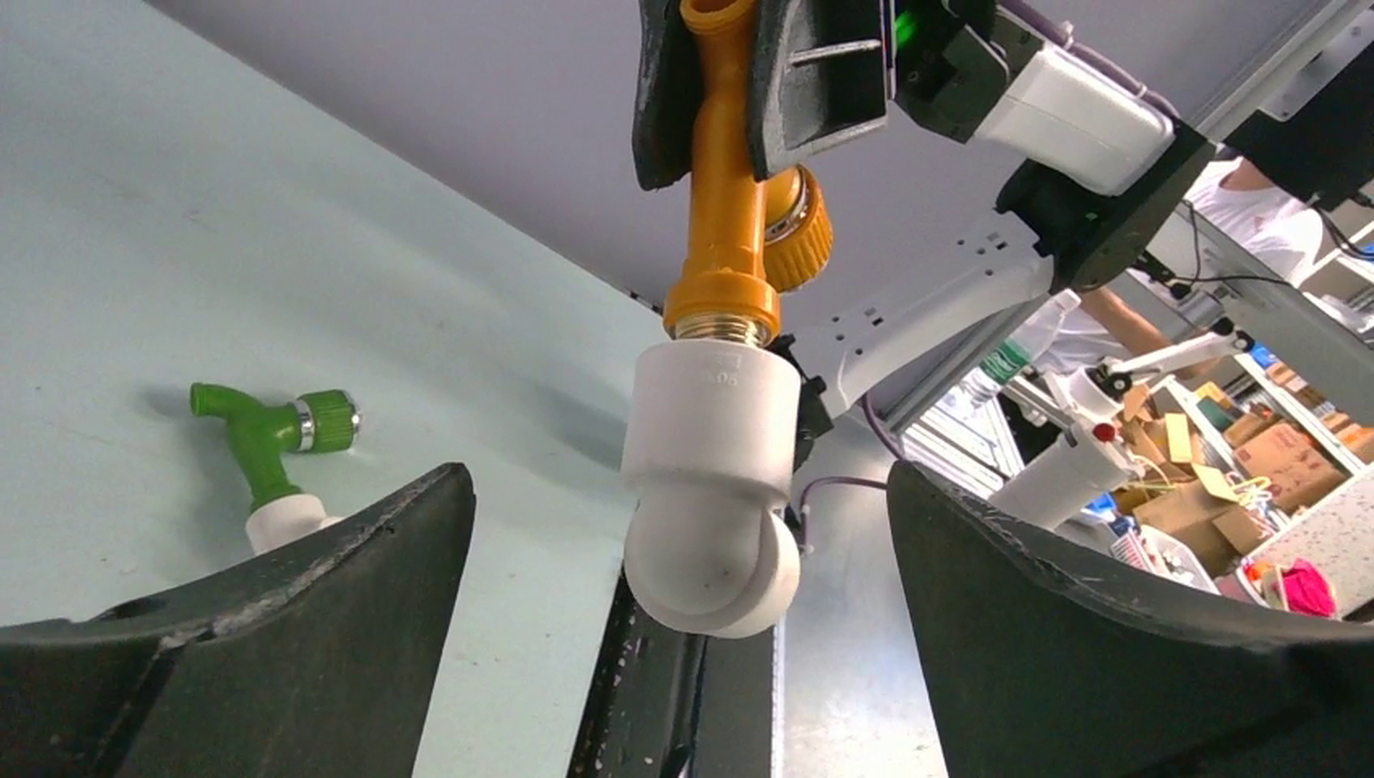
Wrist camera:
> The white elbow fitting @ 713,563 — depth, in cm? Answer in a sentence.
In this image, the depth of the white elbow fitting @ 713,563 is roughly 13.5 centimetres.
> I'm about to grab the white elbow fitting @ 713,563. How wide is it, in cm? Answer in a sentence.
The white elbow fitting @ 713,563 is roughly 3.2 centimetres across.
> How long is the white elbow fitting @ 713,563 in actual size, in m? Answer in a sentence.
Taking its longest dimension, the white elbow fitting @ 713,563 measures about 0.059 metres.
